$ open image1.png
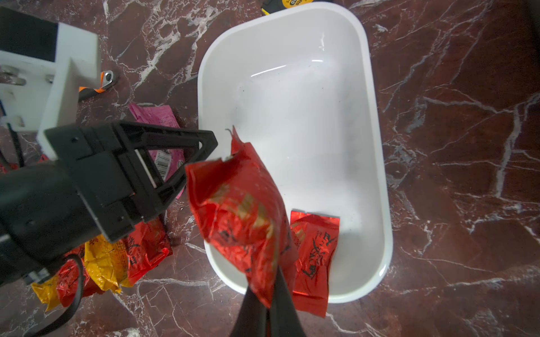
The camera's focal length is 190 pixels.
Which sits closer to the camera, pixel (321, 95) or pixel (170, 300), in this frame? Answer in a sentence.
It's pixel (321, 95).
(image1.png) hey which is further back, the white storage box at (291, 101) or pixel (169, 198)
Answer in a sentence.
That's the white storage box at (291, 101).
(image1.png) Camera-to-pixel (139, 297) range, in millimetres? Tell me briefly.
283 millimeters from the camera.
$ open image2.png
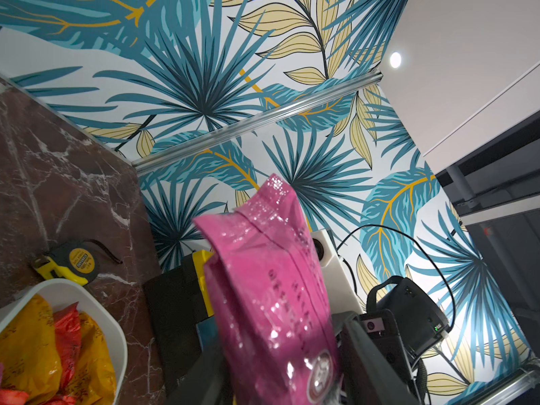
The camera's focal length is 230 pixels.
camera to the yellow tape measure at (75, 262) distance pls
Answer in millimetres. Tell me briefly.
371 millimeters.
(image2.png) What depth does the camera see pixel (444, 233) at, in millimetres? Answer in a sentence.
It's roughly 725 millimeters from the lens.
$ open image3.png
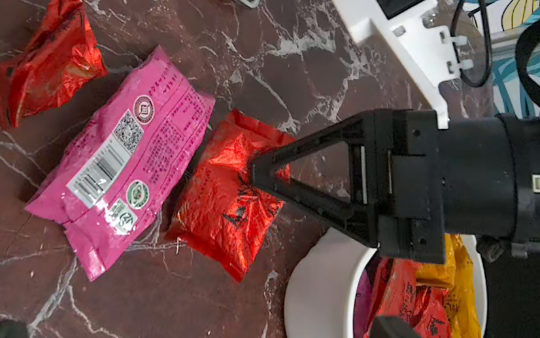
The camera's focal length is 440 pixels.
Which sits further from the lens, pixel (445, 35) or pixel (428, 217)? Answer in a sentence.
It would be pixel (445, 35).
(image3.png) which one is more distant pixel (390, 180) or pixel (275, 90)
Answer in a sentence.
Pixel (275, 90) sits farther back.
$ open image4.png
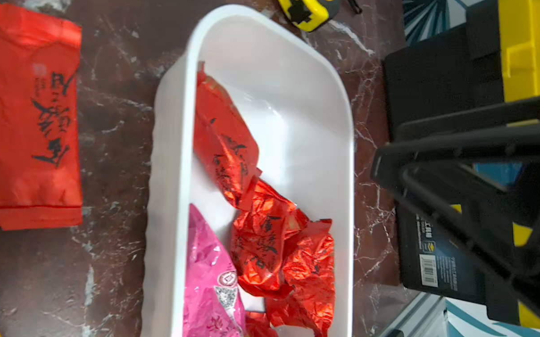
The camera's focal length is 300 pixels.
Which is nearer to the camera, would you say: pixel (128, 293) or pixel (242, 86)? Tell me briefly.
Closer: pixel (128, 293)
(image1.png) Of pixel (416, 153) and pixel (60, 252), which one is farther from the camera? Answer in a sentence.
The farther one is pixel (416, 153).
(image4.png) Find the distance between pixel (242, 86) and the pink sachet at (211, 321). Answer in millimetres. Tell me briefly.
Roughly 176 millimeters in a straight line.
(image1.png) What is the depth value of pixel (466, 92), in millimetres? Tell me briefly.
Roughly 192 millimeters from the viewpoint.
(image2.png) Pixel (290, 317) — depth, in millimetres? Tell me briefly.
74 millimeters or so.
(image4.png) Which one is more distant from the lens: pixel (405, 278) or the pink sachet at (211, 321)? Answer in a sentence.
I'd go with pixel (405, 278).
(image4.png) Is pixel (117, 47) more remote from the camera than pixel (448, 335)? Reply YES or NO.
NO
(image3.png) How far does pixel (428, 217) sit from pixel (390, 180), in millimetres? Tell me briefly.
23 millimeters
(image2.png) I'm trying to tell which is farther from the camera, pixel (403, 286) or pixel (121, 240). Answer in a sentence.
The farther one is pixel (121, 240).
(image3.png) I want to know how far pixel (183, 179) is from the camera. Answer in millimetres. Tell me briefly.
About 290 millimeters.
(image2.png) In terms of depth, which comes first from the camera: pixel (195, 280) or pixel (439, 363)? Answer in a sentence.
It looks like pixel (195, 280) is nearer.
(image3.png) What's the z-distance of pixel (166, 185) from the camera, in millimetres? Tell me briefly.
246 millimeters or so.
